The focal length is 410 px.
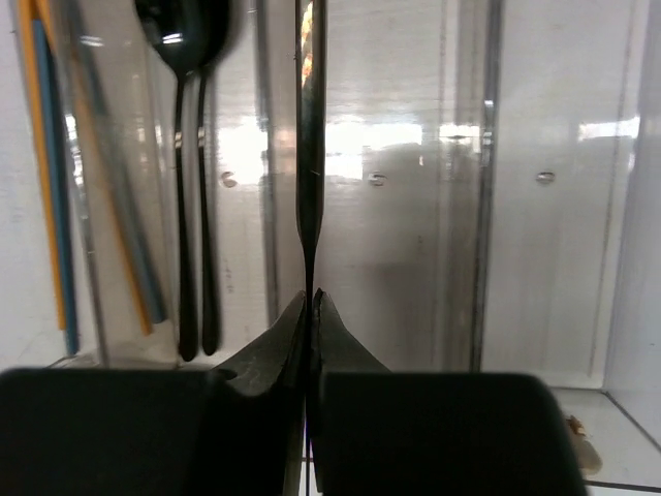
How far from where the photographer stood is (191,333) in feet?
0.767

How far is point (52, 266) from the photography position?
0.786ft

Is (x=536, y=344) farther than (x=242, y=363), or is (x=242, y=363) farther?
(x=536, y=344)

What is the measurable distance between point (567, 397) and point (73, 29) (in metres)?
0.320

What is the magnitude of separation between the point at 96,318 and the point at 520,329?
0.805 ft

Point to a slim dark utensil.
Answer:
[309,145]

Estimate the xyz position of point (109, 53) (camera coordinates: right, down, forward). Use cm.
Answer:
(-11.6, -10.5, 20.9)

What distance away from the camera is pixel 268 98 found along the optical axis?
0.666 feet

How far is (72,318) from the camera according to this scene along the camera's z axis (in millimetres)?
247

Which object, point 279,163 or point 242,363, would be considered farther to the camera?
point 279,163

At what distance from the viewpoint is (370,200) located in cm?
20.6

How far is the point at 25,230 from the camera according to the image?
9.51 inches

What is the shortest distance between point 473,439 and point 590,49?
208 mm

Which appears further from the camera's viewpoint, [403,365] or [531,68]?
[403,365]

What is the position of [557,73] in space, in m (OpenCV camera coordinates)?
(0.102, -0.082, 0.181)

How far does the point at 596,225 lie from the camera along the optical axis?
19.2 cm

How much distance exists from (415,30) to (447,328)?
14.7cm

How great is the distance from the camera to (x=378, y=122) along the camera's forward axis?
198 mm
